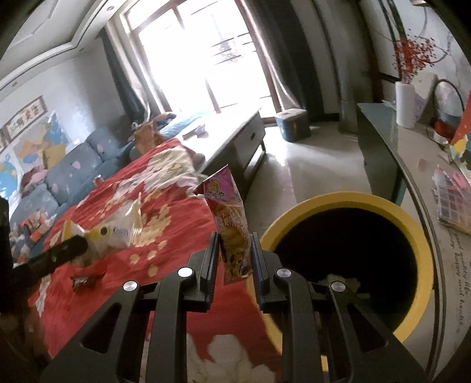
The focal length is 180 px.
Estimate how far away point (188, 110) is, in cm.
240.8
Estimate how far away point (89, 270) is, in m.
0.210
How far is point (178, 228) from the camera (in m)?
0.245
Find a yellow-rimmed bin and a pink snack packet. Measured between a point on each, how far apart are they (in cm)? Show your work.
Yellow-rimmed bin: at (350, 203), depth: about 25.4 cm
Pink snack packet: at (232, 223), depth: about 11.5 cm
Difference across the image: about 19.2 cm
Depth difference = 25.4 - 11.5 = 13.9 cm
Distance = sqrt(difference across the image^2 + depth difference^2) = sqrt(19.2^2 + 13.9^2) = 23.7 cm
